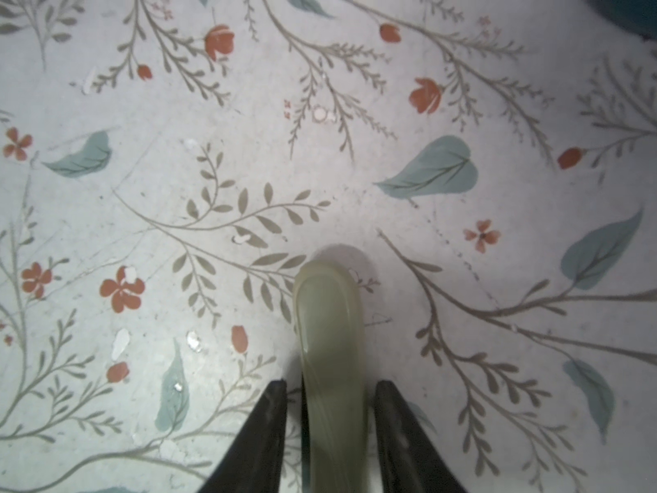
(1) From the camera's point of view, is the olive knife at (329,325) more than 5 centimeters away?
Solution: yes
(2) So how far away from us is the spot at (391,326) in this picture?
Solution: It's roughly 10 centimeters from the lens.
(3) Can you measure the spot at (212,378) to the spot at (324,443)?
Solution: Estimated: 5 centimeters.
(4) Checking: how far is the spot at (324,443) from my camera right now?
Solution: About 10 centimeters.
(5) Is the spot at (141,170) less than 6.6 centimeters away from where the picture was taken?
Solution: no
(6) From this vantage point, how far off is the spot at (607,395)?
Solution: It's 9 centimeters away.
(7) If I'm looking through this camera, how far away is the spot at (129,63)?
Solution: Around 10 centimeters.
